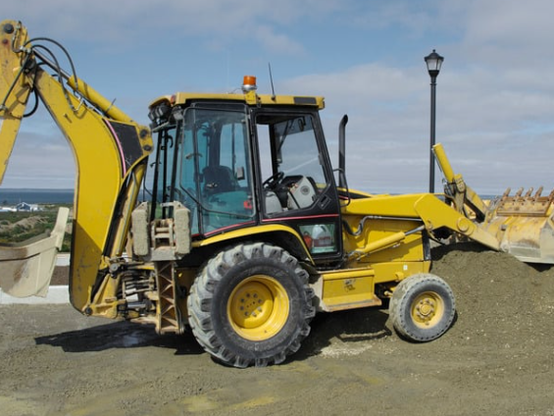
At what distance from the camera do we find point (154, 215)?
6.74 metres

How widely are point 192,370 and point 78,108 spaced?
3.03 meters

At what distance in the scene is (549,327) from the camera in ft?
23.0

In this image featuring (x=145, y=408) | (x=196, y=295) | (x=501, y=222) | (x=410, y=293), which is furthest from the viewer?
(x=501, y=222)

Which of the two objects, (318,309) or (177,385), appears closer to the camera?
(177,385)

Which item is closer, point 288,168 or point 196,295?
point 196,295

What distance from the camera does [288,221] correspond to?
6587mm

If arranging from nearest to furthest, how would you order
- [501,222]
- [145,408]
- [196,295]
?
[145,408] < [196,295] < [501,222]

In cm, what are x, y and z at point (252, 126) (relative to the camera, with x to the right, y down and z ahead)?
(-27, -89, 646)

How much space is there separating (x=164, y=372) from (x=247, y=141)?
2.54 m

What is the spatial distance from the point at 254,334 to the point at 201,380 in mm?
863

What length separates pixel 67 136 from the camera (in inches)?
249

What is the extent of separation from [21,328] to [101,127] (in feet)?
9.77

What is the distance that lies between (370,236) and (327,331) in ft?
4.19

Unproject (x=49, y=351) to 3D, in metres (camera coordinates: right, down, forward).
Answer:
(-2.52, 1.59, 6.54)

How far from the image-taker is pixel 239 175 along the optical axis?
21.1 ft

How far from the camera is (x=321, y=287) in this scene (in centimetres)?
670

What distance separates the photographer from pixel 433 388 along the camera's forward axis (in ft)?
17.6

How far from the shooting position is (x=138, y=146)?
656 cm

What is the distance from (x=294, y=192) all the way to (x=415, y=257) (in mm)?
1993

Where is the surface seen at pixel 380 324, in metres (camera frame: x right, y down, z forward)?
(1.31, 1.47, 7.60)

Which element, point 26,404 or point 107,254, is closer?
point 26,404

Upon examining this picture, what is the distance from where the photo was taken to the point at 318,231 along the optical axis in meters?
6.83
